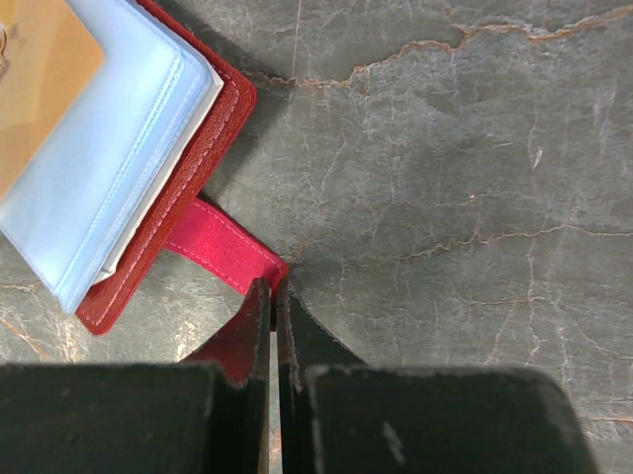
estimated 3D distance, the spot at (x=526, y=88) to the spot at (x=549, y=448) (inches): 4.3
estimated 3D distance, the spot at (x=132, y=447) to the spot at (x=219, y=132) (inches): 4.0
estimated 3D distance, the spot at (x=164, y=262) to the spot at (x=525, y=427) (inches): 5.7
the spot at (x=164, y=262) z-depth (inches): 6.2
